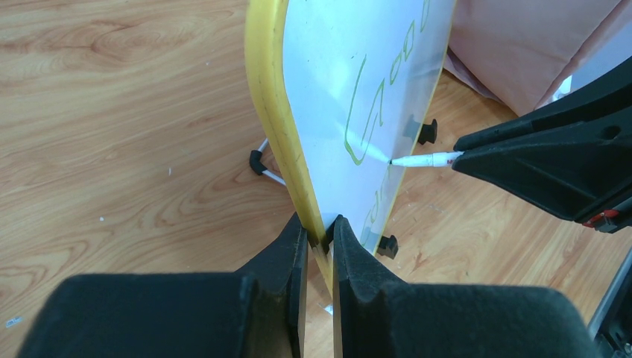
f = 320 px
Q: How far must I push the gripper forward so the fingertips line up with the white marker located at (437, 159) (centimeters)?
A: ~7.4 centimeters
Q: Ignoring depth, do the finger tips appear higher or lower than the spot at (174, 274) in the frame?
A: higher
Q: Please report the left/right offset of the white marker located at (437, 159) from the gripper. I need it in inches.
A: right: 3.1 inches
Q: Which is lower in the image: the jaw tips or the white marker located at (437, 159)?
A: the jaw tips
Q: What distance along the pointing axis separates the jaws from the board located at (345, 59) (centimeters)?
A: ~1.3 centimeters
